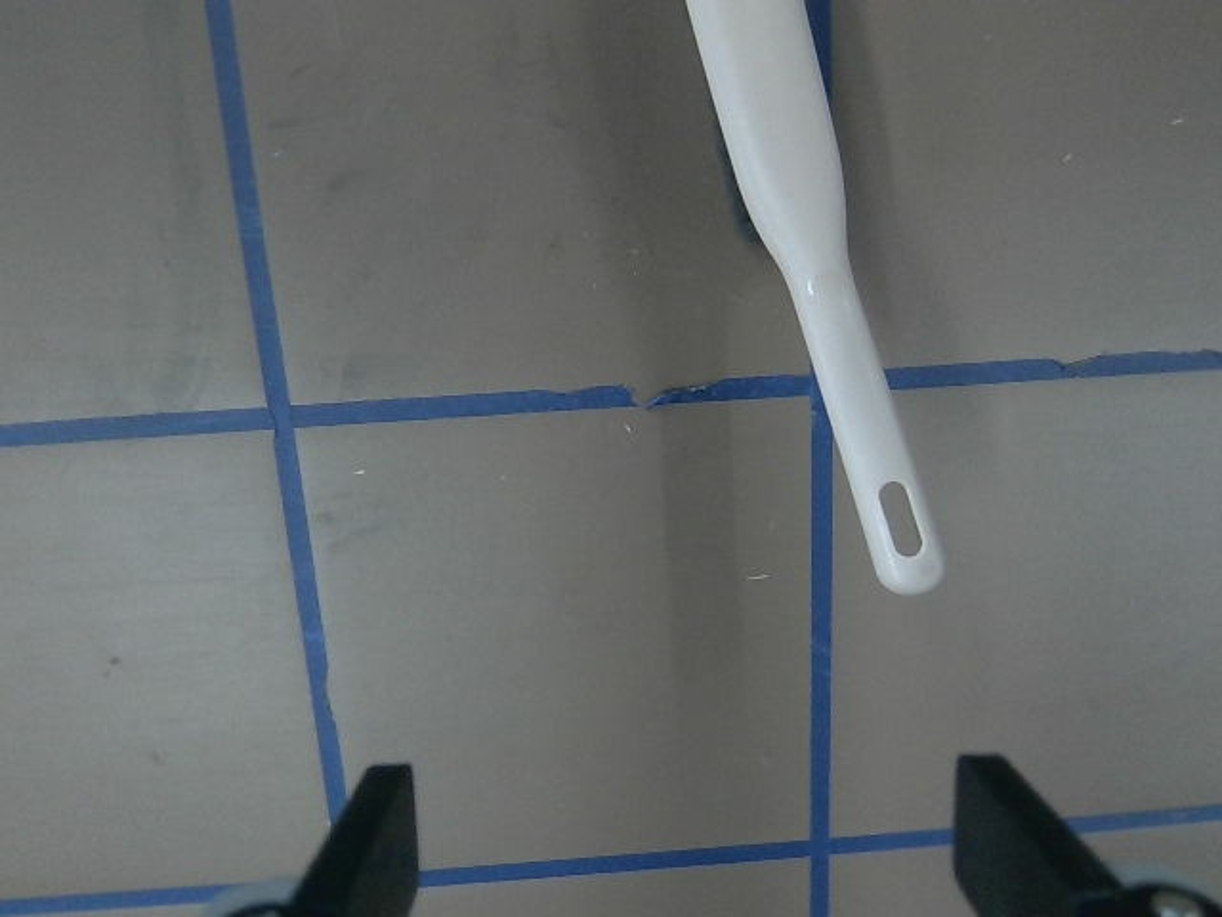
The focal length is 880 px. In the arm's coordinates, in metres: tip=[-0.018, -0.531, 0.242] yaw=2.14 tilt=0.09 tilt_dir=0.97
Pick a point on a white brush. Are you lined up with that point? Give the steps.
White brush: pixel (757, 48)
Where the gripper would land: (623, 491)
Gap right in the image ≈ 0.046 m
Gap up in the image ≈ 0.171 m
Image right, in the arm's axes = (cos(yaw), sin(yaw)) = (cos(2.14), sin(2.14)) = (-0.539, 0.842)
Image up, in the arm's axes = (-sin(yaw), cos(yaw)) = (-0.842, -0.539)
Move = gap right * image right + gap up * image up = 0.046 * (-0.539, 0.842) + 0.171 * (-0.842, -0.539) = (-0.169, -0.053) m
Target = tip + move = (-0.018, -0.531) + (-0.169, -0.053) = (-0.187, -0.584) m
Distance to move = sqrt((-0.169)^2 + (-0.053)^2) = 0.177 m
Lined up (within 0.02 m)? 0.177 >= 0.02, so no
